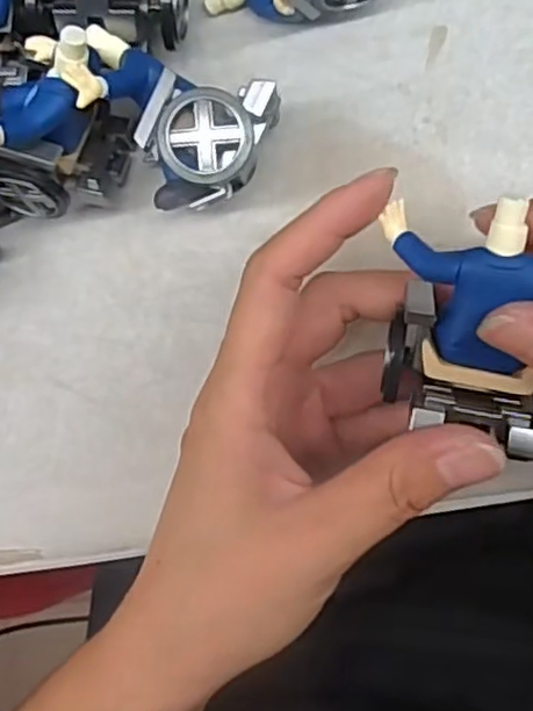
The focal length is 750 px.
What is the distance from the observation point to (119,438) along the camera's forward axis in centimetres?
26.6

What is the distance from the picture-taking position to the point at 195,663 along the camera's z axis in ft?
0.648

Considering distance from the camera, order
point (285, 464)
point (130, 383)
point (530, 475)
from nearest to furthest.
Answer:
point (285, 464) < point (530, 475) < point (130, 383)

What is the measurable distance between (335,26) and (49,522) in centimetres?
19.8

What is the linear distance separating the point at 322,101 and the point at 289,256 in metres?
0.089

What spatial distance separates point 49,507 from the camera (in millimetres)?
270

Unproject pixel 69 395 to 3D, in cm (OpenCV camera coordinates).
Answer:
(-6.8, 1.3, 26.9)

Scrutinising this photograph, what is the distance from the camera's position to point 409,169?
24.8 cm

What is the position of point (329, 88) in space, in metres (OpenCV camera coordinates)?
(0.022, -0.092, 0.252)

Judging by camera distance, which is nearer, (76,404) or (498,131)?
(498,131)

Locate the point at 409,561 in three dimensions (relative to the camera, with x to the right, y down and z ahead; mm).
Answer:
(64, 91, 347)

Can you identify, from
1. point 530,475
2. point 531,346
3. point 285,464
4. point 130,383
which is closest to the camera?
point 531,346

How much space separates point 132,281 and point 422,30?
13.3cm

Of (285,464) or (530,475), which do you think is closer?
(285,464)

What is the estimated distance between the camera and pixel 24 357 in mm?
271

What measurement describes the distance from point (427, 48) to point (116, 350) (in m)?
0.150

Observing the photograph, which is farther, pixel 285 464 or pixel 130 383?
pixel 130 383

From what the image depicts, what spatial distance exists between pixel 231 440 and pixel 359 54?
5.66 inches

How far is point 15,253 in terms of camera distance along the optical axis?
272 mm

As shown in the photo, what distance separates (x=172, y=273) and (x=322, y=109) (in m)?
0.077

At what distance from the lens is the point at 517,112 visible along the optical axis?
0.793ft

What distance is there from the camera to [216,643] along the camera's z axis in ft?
0.640

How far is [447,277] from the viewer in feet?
0.602
